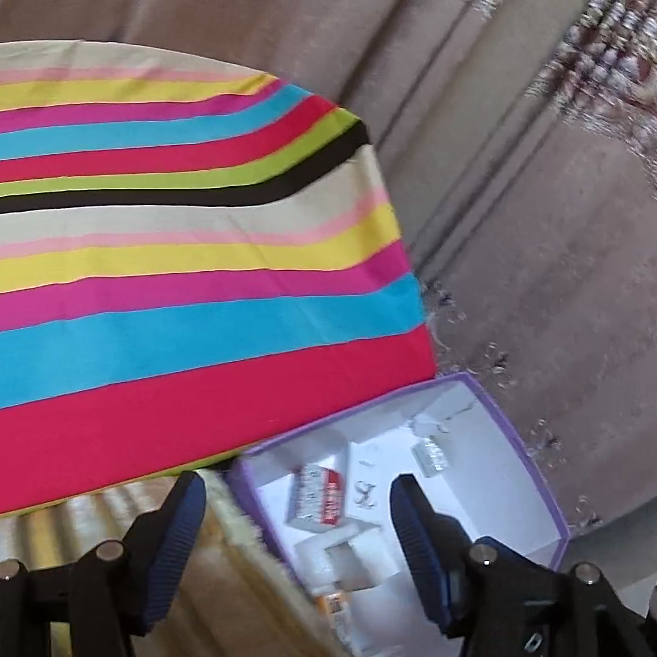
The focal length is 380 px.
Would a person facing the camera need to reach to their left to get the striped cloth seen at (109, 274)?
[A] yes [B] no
B
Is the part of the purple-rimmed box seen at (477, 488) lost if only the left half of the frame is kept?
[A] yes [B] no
A
